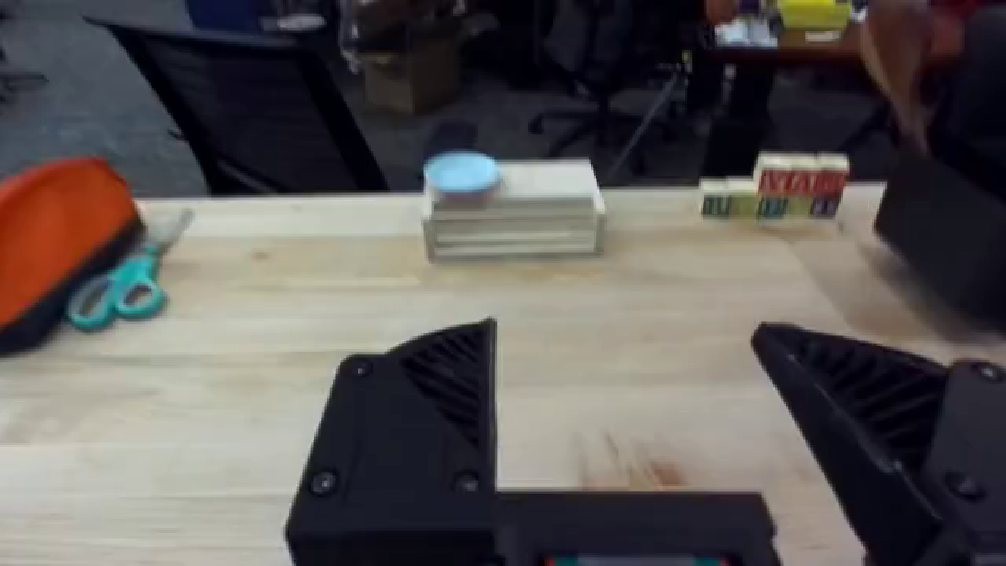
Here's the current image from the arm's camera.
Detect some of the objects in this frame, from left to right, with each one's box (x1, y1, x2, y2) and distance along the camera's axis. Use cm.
- orange and black pouch: [0, 159, 143, 355], 55.7 cm
- teal scissors: [68, 209, 193, 330], 55.7 cm
- black mesh chair: [86, 19, 388, 197], 96.5 cm
- cardboard box: [362, 33, 461, 115], 298.2 cm
- light blue lid: [424, 151, 498, 195], 60.3 cm
- black office chair: [528, 0, 681, 157], 221.8 cm
- yellow box: [786, 195, 814, 217], 64.2 cm
- black container: [874, 134, 1006, 325], 47.1 cm
- black office chair: [935, 5, 1006, 167], 132.5 cm

